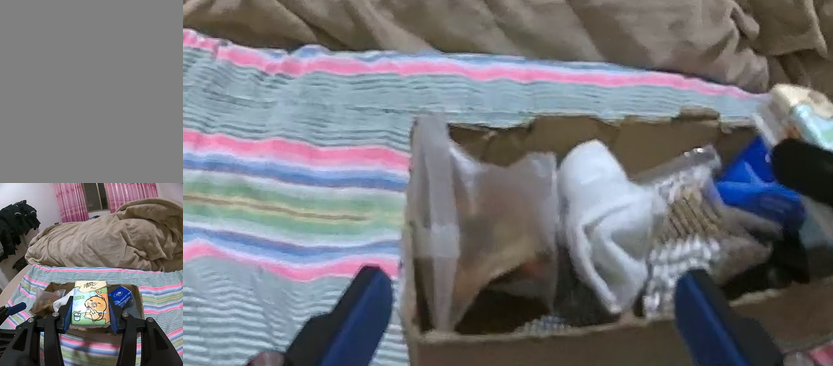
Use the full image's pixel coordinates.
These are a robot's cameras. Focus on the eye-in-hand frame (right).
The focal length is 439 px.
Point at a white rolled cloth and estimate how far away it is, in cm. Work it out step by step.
Position in the image: (604, 221)
Endpoints: (571, 261), (638, 186)
Span in the image = √((638 - 571)² + (261 - 186)²) = 101 px
True span ≈ 4.0 cm
Depth = focal length · true span / span in the image = 439 · 4.0 / 101 = 17.4 cm
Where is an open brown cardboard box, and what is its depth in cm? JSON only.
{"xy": [569, 350], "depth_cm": 13.6}
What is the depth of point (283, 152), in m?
0.256
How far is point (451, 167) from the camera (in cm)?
14.7
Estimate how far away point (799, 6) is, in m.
0.371
